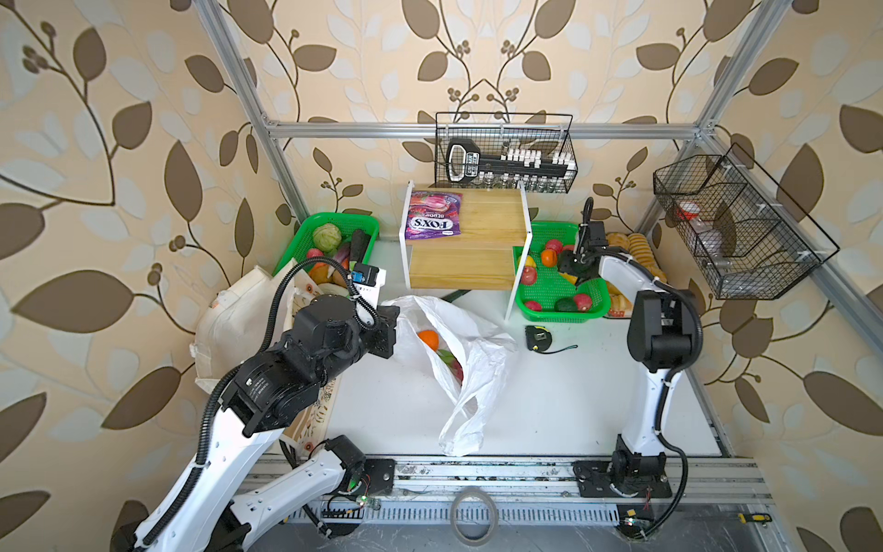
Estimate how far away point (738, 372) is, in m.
0.83
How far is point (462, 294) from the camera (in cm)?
107.3
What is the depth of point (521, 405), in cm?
84.8
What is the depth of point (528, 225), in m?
0.76
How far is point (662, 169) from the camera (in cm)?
85.4
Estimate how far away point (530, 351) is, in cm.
94.0
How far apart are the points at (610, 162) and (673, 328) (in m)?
0.62
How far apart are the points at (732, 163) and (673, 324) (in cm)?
48.9
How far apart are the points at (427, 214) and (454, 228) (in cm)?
7.4
